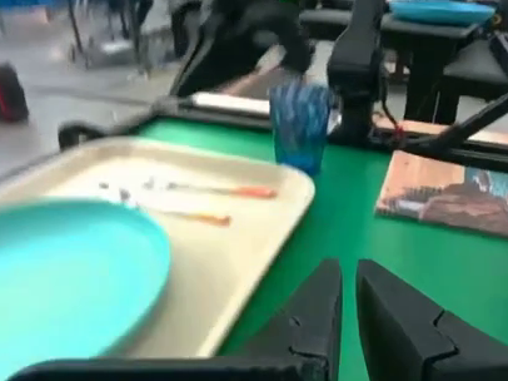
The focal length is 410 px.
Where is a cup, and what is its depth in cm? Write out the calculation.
Pixel: (299, 99)
Edge pixels: (272, 123), (326, 131)
Span in pixels = √((326 − 272)² + (131 − 123)²) = 55 px
Physical span ≈ 7.6 cm
Depth = focal length × physical span / span in pixels = 410 × 7.6 / 55 = 56.7 cm
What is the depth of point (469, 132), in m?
0.61
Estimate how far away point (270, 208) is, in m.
0.50
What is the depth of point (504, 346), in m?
0.06
